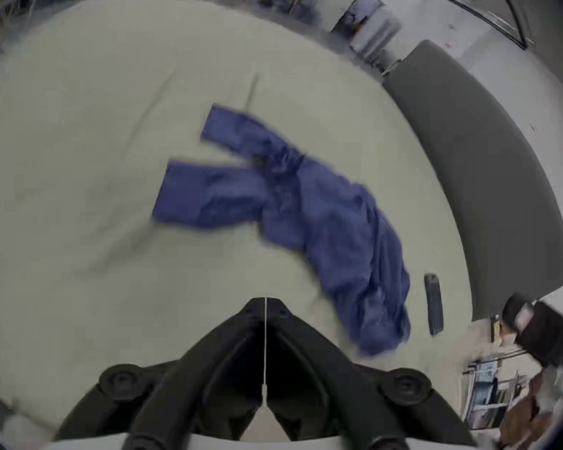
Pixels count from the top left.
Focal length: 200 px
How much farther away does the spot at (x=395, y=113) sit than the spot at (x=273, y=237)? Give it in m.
0.610
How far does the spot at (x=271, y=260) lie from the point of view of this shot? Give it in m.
0.247
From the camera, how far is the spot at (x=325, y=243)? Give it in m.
0.250
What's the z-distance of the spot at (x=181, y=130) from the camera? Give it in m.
0.249
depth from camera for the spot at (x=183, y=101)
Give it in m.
0.267
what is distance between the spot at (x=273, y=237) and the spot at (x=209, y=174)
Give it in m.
0.112
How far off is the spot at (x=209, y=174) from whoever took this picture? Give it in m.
0.238
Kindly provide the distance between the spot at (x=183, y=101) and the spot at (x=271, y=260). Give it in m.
0.286
